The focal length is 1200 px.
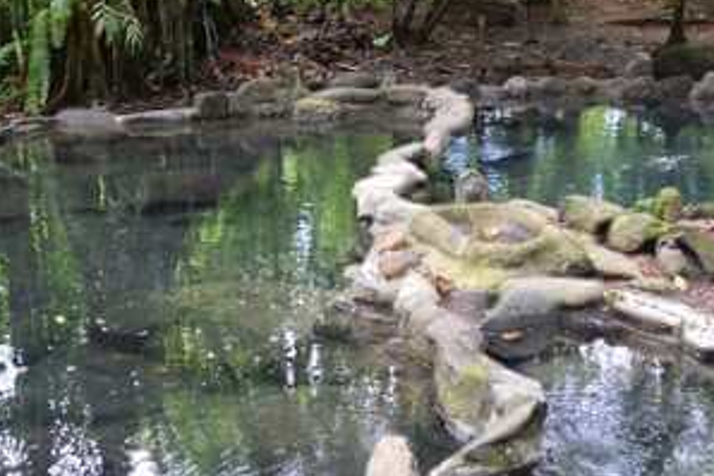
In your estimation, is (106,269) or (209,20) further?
(209,20)

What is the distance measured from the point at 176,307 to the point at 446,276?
1311 mm

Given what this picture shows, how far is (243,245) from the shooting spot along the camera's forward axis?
269 inches

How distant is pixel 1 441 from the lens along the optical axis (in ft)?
14.2

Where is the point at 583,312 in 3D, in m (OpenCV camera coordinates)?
(1.03, 0.34, 5.50)

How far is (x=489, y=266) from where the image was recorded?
579 centimetres

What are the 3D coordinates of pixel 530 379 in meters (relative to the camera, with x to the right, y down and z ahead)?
(0.69, 0.57, 4.79)

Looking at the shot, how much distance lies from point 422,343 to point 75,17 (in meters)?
6.00

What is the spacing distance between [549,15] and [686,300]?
8443mm

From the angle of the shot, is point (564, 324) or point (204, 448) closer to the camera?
point (204, 448)

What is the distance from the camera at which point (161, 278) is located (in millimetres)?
6237

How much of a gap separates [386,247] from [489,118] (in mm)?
4537

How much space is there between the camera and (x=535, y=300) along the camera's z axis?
5462 millimetres

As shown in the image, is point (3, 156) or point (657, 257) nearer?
point (657, 257)

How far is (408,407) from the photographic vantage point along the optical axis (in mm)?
4752

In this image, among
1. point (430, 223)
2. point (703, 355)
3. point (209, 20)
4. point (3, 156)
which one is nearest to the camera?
point (703, 355)

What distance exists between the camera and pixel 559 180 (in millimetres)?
8173

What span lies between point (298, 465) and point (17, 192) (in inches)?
176

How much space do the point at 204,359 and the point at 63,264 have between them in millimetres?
1688

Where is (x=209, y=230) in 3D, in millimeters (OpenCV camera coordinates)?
(-871, -38, 7127)

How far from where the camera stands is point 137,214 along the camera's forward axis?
7.53 m

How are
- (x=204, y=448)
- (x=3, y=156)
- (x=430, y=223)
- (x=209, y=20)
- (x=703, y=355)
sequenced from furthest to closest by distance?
(x=209, y=20) > (x=3, y=156) > (x=430, y=223) > (x=703, y=355) > (x=204, y=448)

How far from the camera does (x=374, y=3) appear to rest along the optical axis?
13453mm
